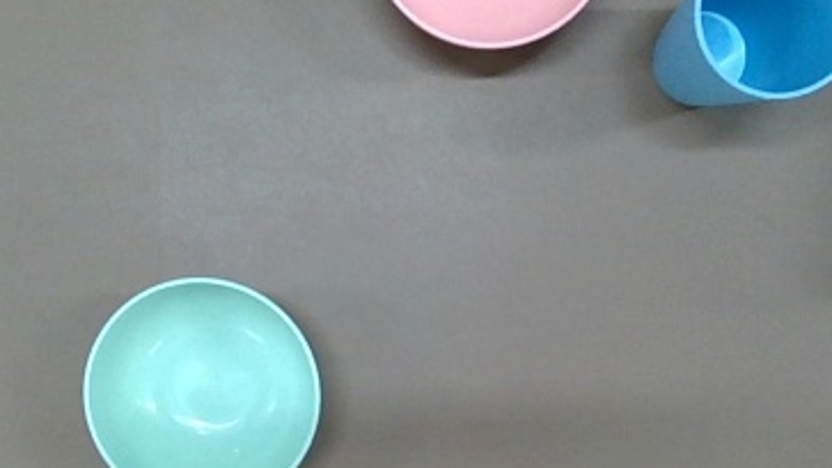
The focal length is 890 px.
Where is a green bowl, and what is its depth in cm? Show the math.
Pixel: (200, 391)
Opposite edges: (83, 394), (319, 394)
Span in pixels = 319 - 83 = 236 px
Physical span ≈ 13.8 cm
Depth = focal length * physical span / span in pixels = 890 * 13.8 / 236 = 52.0 cm
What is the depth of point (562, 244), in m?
0.541
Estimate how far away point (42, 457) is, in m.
0.567
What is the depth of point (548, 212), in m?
0.539
